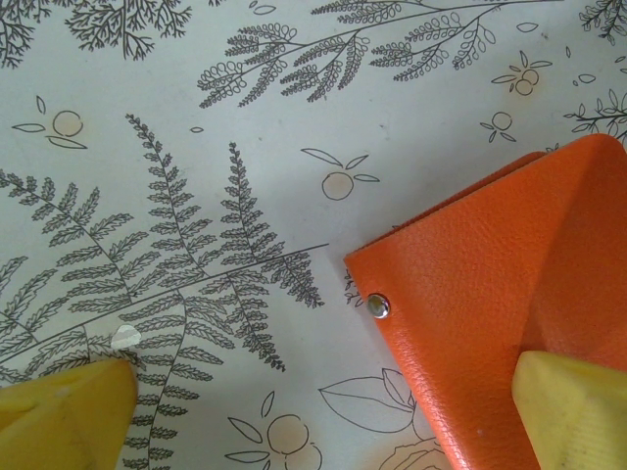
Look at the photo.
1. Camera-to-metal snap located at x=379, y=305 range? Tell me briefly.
The metal snap located at x=379, y=305 sits about 92mm away.
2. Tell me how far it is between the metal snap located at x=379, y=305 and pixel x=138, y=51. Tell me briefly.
I'd say 93mm.
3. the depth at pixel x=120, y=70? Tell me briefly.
Close to 102mm.
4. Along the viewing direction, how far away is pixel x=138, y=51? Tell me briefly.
103mm, roughly.
